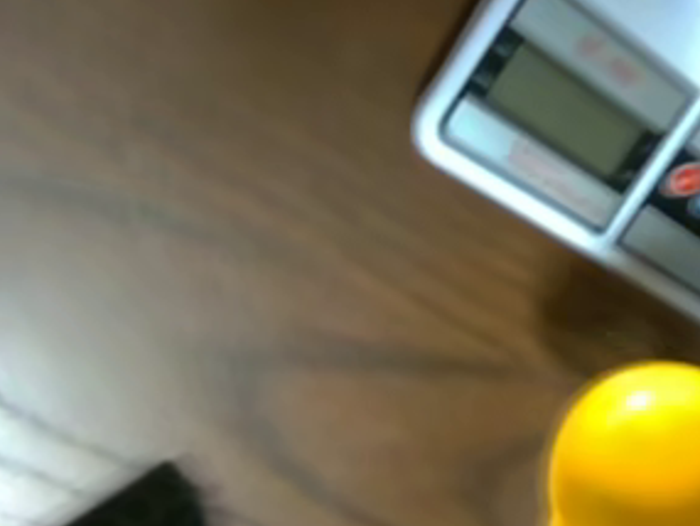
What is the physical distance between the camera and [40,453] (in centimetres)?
24.7

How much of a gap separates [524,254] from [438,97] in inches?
2.66

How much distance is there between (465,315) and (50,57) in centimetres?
14.2

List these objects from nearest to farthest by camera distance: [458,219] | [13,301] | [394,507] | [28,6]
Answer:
[28,6], [13,301], [458,219], [394,507]

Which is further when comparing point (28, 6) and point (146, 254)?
point (146, 254)

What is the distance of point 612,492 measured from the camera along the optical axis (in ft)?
0.688

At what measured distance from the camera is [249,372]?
0.254 metres

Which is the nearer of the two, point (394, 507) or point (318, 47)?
point (318, 47)

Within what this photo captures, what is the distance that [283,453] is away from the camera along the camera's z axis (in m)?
0.264

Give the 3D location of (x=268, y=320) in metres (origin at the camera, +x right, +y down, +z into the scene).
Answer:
(-0.023, 0.017, 0.250)

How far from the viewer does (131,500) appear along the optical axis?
0.280ft

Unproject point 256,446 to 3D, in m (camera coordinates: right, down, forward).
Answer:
(-0.027, 0.057, 0.261)

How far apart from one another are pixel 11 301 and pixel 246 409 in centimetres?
7.2

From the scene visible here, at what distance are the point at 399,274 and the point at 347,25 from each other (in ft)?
0.255

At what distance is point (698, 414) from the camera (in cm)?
20.0

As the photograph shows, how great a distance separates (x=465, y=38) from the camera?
222 millimetres

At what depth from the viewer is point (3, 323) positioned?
23.4cm

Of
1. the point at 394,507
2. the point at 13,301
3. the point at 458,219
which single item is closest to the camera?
the point at 13,301

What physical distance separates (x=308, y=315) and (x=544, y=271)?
80 millimetres

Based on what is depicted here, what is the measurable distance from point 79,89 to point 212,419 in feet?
0.337

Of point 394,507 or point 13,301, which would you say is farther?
point 394,507

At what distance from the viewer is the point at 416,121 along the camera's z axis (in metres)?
0.229

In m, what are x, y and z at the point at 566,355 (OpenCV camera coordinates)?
(0.077, 0.033, 0.279)
